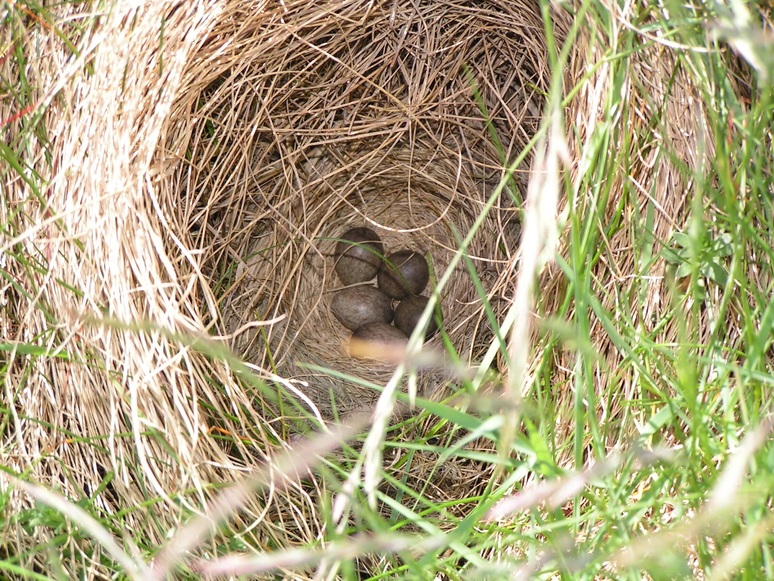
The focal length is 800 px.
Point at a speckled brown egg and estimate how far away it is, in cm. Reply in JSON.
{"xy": [360, 307], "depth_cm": 25.4}
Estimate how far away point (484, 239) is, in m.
0.24
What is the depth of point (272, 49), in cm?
20.0
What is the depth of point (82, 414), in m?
0.17
